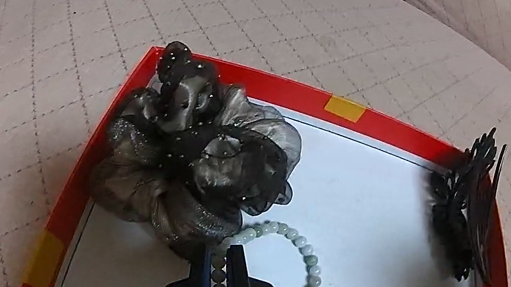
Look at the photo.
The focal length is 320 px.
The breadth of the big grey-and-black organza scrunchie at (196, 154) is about 8 cm.
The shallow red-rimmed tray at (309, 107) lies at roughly 19 cm from the camera.
